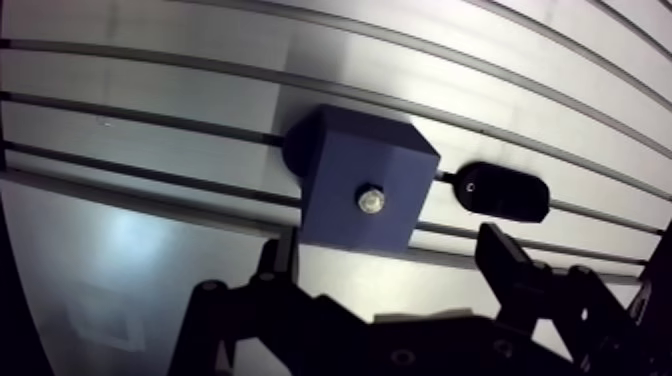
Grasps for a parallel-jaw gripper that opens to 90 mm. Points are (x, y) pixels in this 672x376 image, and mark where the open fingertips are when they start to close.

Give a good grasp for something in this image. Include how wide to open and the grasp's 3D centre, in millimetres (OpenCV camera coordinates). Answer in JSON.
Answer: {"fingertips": [[497, 220], [512, 162]], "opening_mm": 59, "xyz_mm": [164, 0, 317]}

